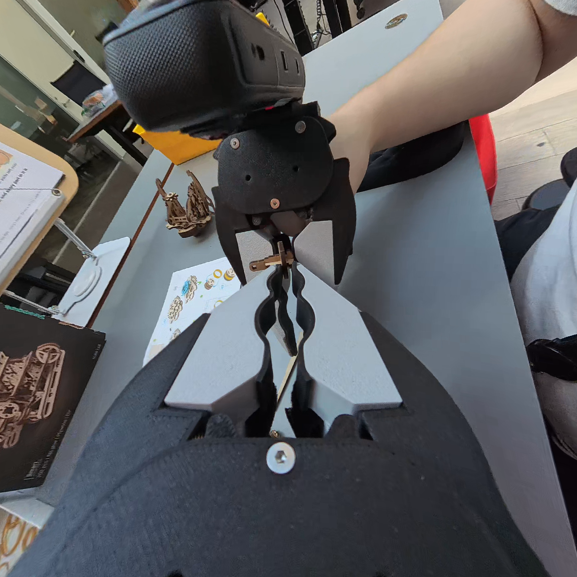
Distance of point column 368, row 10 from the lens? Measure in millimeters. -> about 2198 mm
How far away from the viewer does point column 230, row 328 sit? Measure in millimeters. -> about 88 mm
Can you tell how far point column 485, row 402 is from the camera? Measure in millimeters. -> about 157 mm
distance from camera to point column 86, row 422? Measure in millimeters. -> about 324 mm
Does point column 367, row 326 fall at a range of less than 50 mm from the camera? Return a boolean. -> false
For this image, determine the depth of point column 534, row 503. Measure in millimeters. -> about 131 mm
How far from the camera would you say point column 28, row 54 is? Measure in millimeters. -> about 3282 mm
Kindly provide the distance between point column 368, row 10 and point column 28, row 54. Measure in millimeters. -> about 4399 mm
